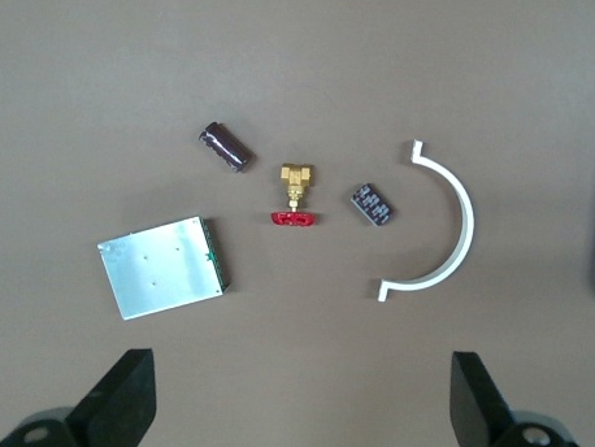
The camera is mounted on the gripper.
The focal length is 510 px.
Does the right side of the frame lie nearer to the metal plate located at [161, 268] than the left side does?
No
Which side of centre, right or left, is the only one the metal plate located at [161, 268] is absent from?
Right
